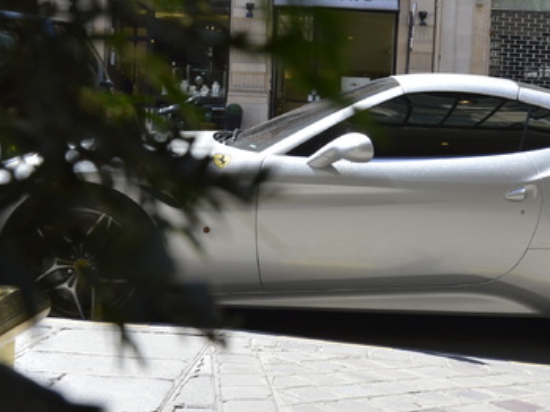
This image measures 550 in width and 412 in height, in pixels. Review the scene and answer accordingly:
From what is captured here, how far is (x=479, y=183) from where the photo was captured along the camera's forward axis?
5.80 metres

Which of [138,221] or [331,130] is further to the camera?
[331,130]

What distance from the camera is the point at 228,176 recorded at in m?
1.06

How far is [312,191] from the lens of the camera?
5781 millimetres

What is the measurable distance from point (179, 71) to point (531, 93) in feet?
17.6

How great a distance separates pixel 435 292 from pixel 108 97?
4.86m

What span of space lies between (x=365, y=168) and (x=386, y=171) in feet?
0.37

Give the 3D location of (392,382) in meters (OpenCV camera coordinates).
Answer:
(0.49, 0.74, 4.53)

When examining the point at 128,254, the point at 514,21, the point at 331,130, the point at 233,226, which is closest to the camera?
the point at 128,254

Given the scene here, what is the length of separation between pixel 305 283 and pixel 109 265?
485 centimetres

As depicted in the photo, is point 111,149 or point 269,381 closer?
point 111,149

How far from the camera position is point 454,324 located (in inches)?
258

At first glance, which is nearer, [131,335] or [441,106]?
[131,335]

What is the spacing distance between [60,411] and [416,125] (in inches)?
206

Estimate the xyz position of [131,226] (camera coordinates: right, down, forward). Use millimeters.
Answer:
(-137, 20, 1058)

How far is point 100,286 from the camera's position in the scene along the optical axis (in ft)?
3.55

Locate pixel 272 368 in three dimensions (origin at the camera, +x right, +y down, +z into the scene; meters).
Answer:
(-0.01, 0.68, 4.60)

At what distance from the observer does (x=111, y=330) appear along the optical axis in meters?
1.10

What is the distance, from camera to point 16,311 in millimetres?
1138

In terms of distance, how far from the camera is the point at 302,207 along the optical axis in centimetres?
574

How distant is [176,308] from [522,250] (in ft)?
16.2

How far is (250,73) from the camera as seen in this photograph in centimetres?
105

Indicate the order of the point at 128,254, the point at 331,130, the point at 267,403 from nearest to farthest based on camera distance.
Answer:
the point at 128,254
the point at 267,403
the point at 331,130
